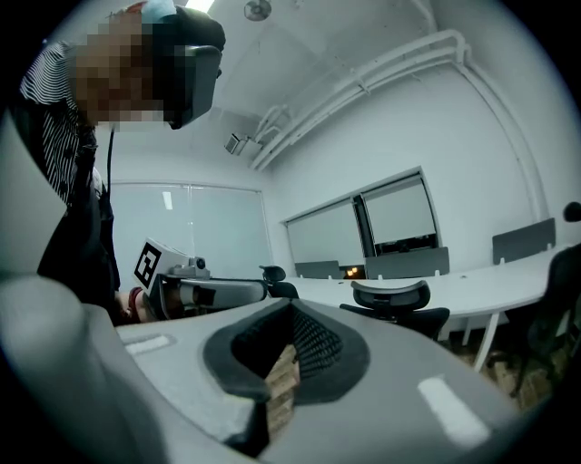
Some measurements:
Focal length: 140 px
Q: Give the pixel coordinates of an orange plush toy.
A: I can't spot any orange plush toy.
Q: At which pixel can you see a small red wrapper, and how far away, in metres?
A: This image doesn't seem to have a small red wrapper in it.
